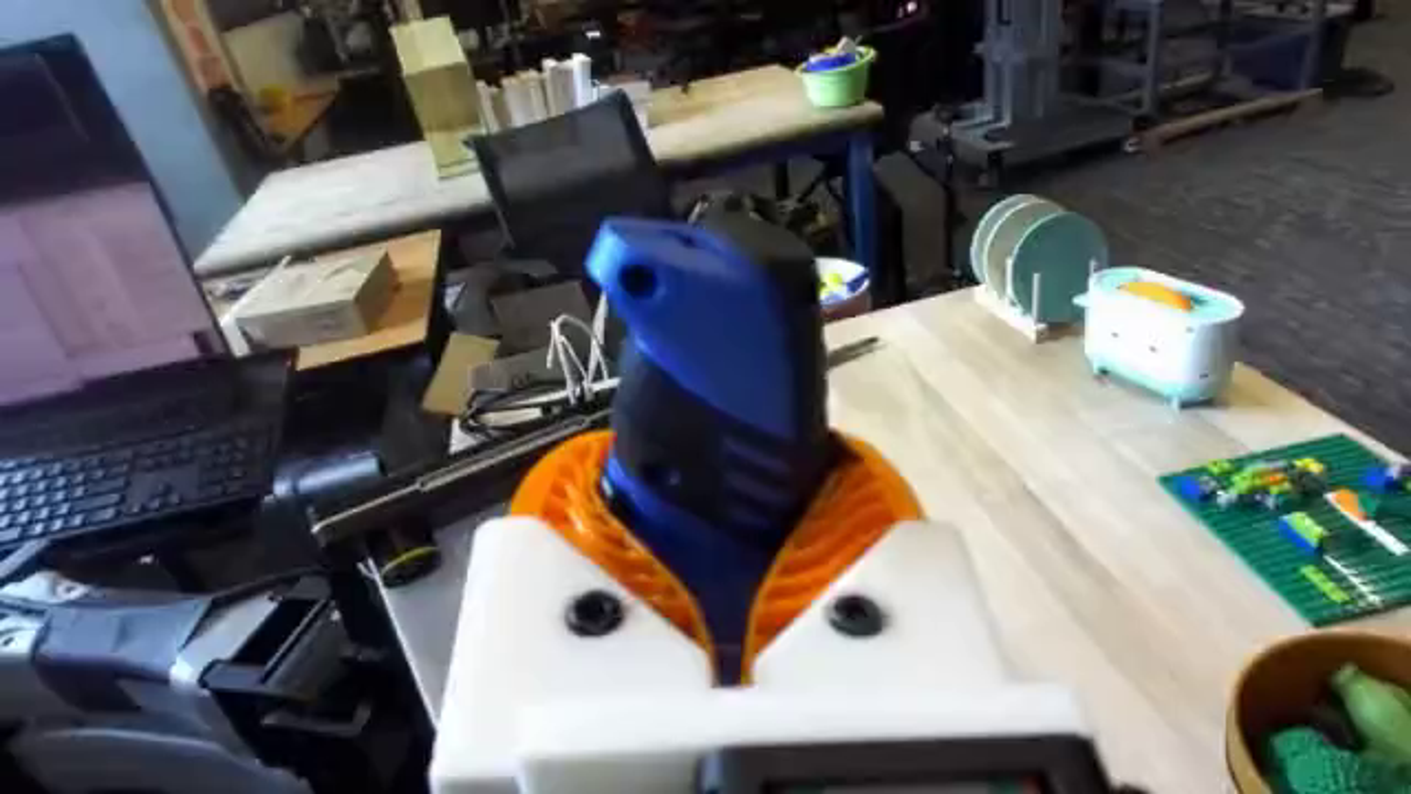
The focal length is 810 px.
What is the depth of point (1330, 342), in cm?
223.3
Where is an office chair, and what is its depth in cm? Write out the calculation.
Position in the image: (561, 164)
Opposite edges: (499, 217), (654, 158)
Size in the image = sqrt((654 - 499)^2 + (217 - 158)^2) = 166 px
Physical size: about 41.7 cm
Depth = focal length * physical size / size in the image = 810 * 41.7 / 166 = 203.5 cm
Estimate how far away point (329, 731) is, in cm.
33.6
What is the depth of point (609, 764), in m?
0.091
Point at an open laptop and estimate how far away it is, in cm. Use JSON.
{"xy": [133, 420], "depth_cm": 96.0}
